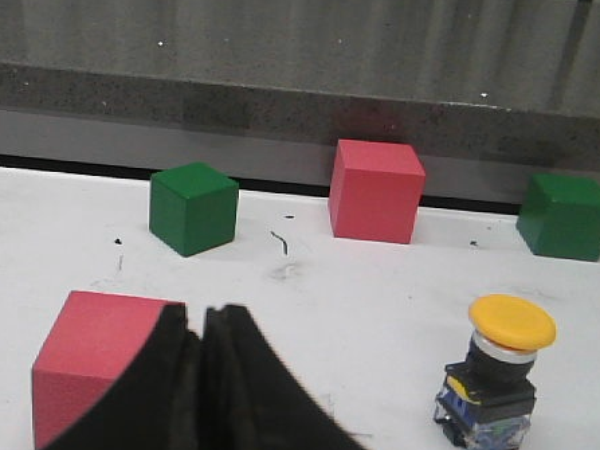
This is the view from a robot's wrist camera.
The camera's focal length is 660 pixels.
- Grasp planning: width of the pink cube at (379, 177), in inches? No need to be exact.
- 3 inches
- How far does the camera sit from the yellow cap at (513, 323), in inches? No need to be exact.
- 12 inches
- how far the yellow cap at (513, 323) from the pink cube at (379, 177)
[inches] No need to be exact.
- 8 inches
